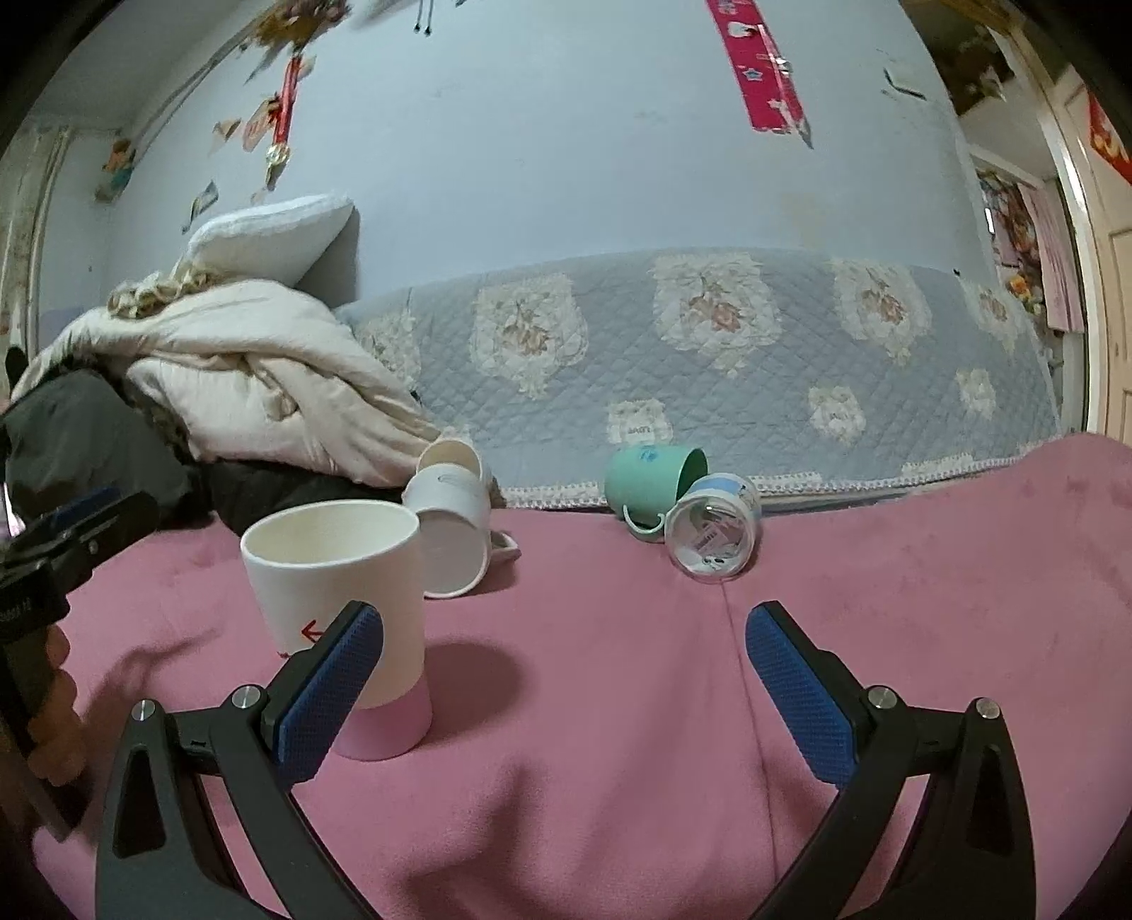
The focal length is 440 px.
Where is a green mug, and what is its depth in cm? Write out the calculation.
Position in the image: (650, 477)
Endpoints: (623, 519), (673, 446)
Span in the image = √((673 - 623)² + (519 - 446)²) = 88 px
True span ≈ 9.0 cm
Distance = focal length × true span / span in the image = 440 × 9.0 / 88 = 45.0 cm
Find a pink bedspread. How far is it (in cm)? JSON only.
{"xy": [607, 761], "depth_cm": 16.9}
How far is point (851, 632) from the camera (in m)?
0.217
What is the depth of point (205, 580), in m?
0.314
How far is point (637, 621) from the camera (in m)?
0.288
